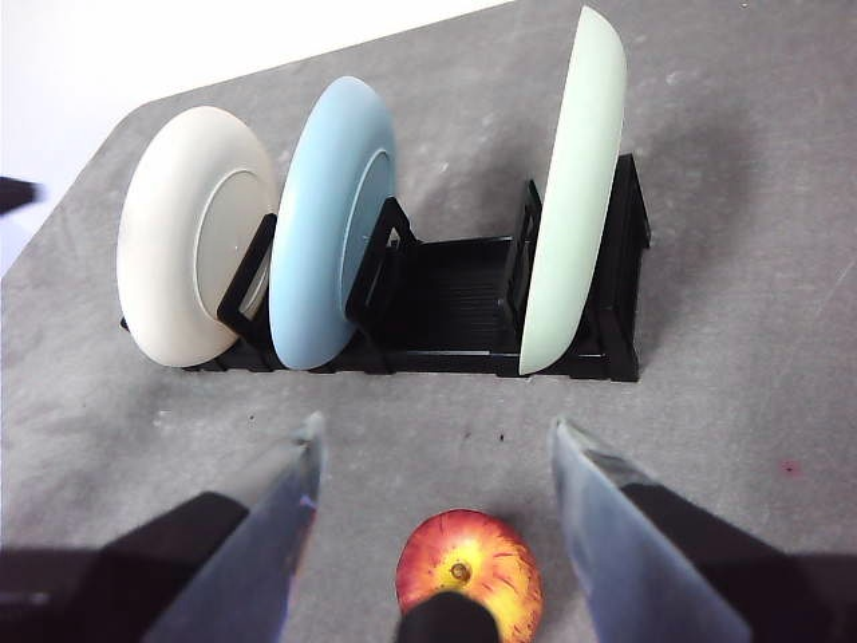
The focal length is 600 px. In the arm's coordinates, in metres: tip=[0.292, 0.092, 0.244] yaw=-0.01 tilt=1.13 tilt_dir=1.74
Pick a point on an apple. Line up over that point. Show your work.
Apple: pixel (472, 569)
Going straight down, the gripper lands: below the picture
Offset right in the picture ≈ -0.049 m
Offset up in the picture ≈ 0.035 m
Picture right, in the arm's axes = (cos(yaw), sin(yaw)) = (cos(-0.01), sin(-0.01)) = (1.000, -0.010)
Picture up, in the arm's axes = (-sin(yaw), cos(yaw)) = (0.010, 1.000)
Move = offset right · picture right + offset up · picture up = -0.049 · (1.000, -0.010) + 0.035 · (0.010, 1.000) = (-0.049, 0.035) m
Goal = tip + move = (0.292, 0.092) + (-0.049, 0.035) = (0.243, 0.127) m
Length of the move = √((-0.049)² + 0.035²) = 0.060 m
Lined up before moving (within 0.02 m)? 0.060 ≥ 0.02, so no
